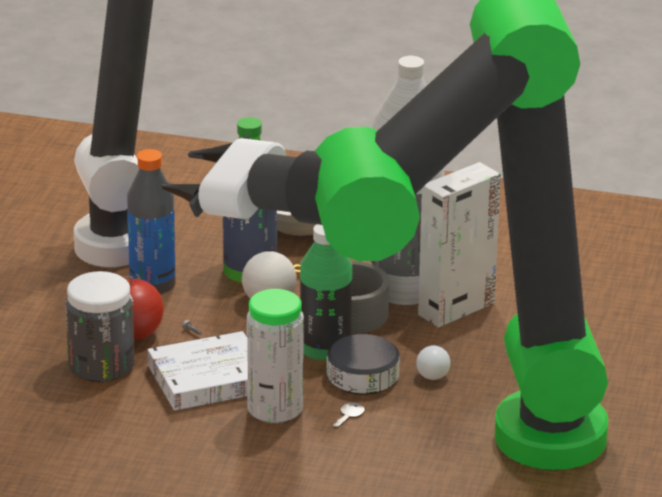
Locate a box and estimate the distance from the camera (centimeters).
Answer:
[202, 370], 330.0 centimeters

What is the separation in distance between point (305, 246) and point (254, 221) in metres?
0.141

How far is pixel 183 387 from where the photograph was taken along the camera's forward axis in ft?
10.726

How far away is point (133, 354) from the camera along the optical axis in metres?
3.335

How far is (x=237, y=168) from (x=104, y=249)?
2.142 ft

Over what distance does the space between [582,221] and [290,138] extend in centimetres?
194.7

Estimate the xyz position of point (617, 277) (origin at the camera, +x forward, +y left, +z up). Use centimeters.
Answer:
(354.0, -35.9, -3.6)

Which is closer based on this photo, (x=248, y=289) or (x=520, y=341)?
(x=520, y=341)

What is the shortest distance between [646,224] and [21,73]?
2.395 metres

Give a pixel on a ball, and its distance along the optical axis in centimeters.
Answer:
(433, 363), 330.7 centimeters

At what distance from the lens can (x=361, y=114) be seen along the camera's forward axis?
5647 mm

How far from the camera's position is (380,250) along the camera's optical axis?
110.85 inches

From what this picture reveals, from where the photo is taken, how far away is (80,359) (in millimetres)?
3304

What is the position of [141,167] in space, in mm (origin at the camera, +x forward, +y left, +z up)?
(3420, 228, 97)

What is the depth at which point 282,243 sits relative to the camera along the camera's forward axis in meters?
3.603

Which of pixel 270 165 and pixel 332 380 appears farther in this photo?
pixel 332 380

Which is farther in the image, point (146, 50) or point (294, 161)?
point (146, 50)

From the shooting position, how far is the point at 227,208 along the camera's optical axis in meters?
2.894

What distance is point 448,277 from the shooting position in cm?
340.6
